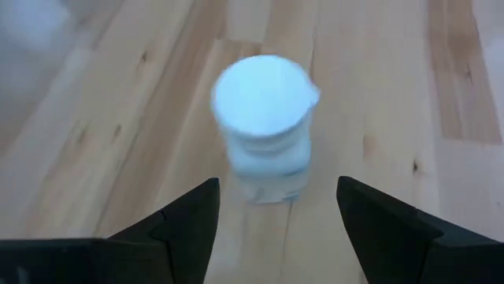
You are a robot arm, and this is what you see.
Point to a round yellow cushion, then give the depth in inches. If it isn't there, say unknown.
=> unknown
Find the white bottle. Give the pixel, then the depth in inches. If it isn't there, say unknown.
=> (264,125), 3.6 in
